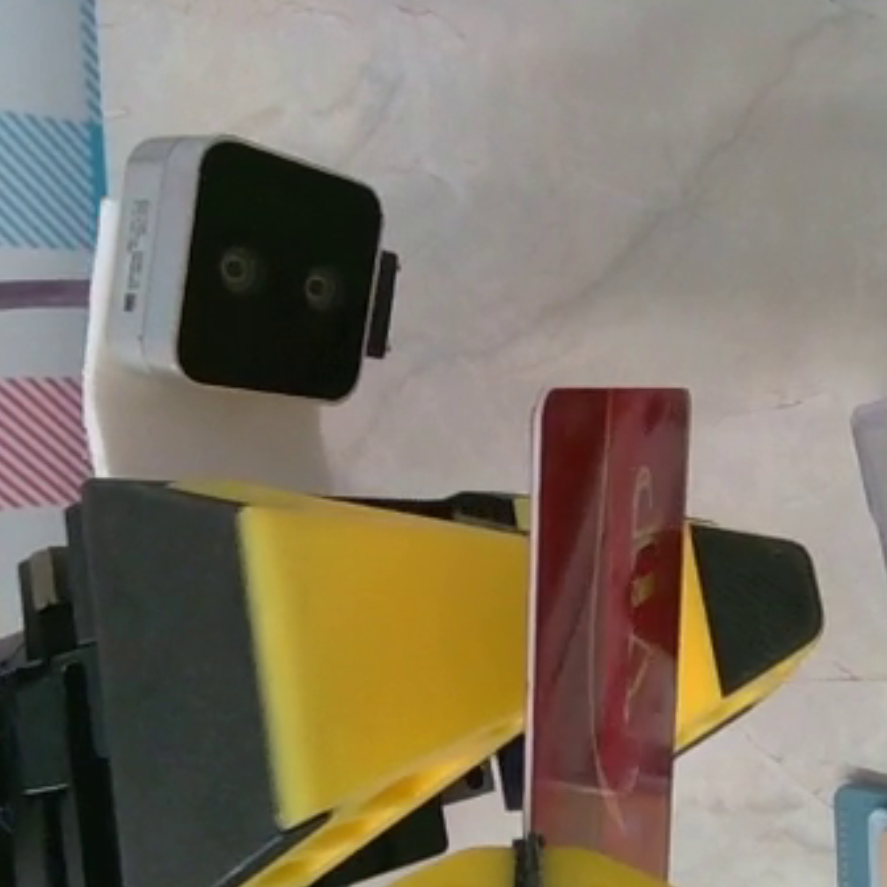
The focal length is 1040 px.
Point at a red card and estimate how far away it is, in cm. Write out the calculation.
Pixel: (611, 619)
Endpoints: (533, 628), (675, 632)
Apparent size = √((675 − 533)² + (632 − 628)²) = 142 px
Actual size ≈ 1.4 cm
Distance = focal length × actual size / apparent size = 1040 × 1.4 / 142 = 10.3 cm
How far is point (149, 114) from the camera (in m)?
0.61
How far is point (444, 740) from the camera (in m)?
0.11
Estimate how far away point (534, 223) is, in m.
0.37
